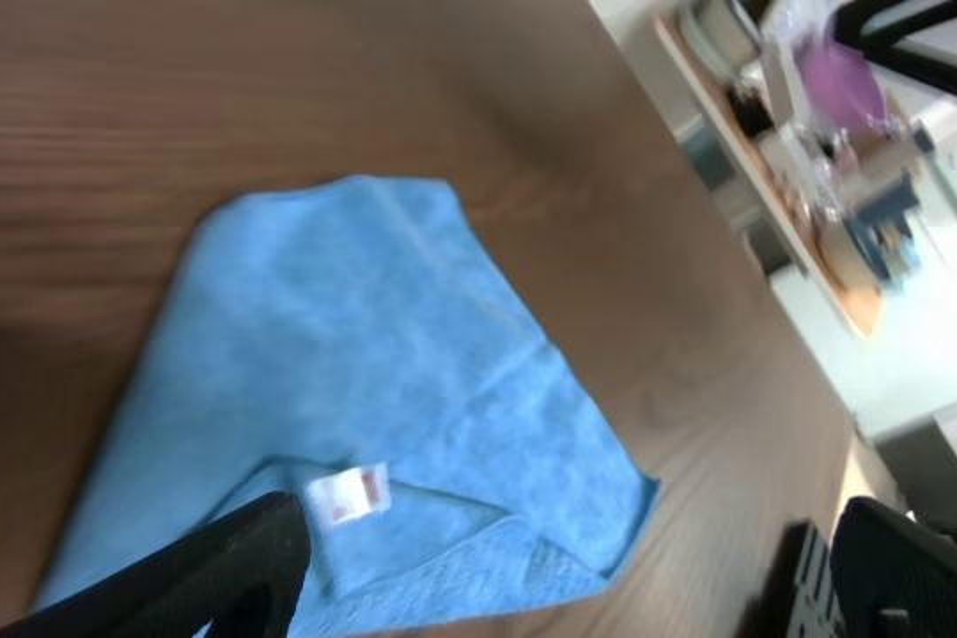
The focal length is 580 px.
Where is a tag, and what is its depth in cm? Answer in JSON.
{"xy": [350, 495], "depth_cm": 25.5}
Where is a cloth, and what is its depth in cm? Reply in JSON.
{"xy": [353, 351], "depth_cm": 30.6}
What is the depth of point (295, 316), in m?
0.289
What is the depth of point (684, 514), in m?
0.458
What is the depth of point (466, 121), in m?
0.491
